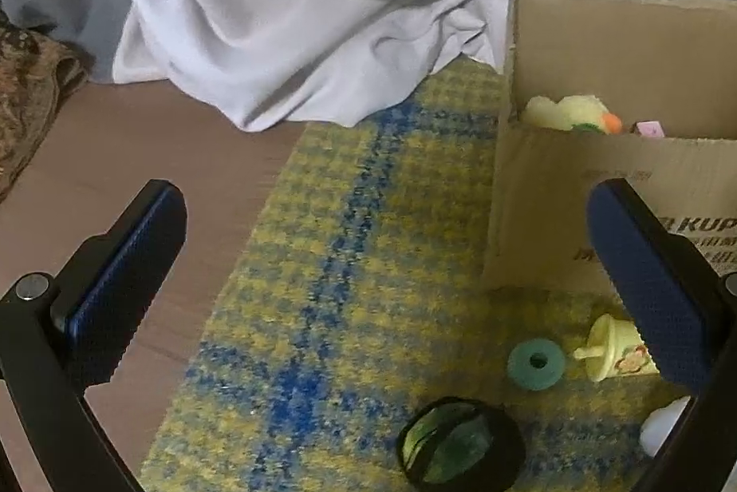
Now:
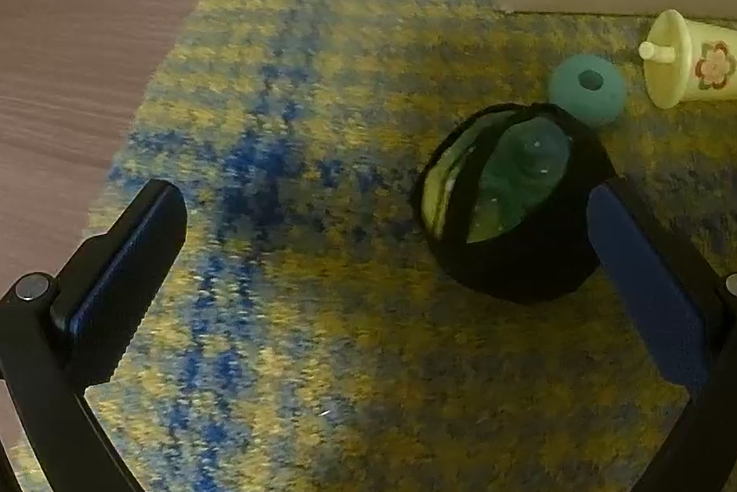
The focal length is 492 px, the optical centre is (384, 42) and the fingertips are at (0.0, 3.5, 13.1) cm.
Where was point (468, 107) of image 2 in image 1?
[449, 365]
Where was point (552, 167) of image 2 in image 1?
[478, 451]
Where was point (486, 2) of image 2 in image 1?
[479, 274]
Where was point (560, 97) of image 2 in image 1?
[514, 369]
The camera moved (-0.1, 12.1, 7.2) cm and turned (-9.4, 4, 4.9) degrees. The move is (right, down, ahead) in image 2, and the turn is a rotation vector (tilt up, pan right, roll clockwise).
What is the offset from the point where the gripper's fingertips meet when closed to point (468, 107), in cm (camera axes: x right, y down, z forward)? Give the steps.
In image 1: (449, 365)
Lens distortion: too large to triangulate
Depth by eye: about 21.1 cm
Right of the camera = (x - centre x) * depth / focal length = (468 - 384) * 21.1 / 492 = 3.6 cm
Down from the camera = (y - centre y) * depth / focal length = (107 - 42) * 21.1 / 492 = 2.8 cm
Offset = (right, down, depth) - fingertips = (3.6, 2.8, 21.1) - (0.0, 3.5, 13.1) = (3.6, -0.7, 8.0) cm
Between the fingers? no
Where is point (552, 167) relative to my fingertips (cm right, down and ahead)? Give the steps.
In image 1: (478, 451)
Lens distortion: too large to triangulate
Depth by eye: about 12.1 cm
Right of the camera: about 4.4 cm
Down from the camera: about 3.3 cm
Offset = (right, down, depth) - fingertips = (4.4, 3.3, 12.1) - (0.0, 3.5, 13.1) = (4.4, -0.2, -1.0) cm
Between the fingers? maybe
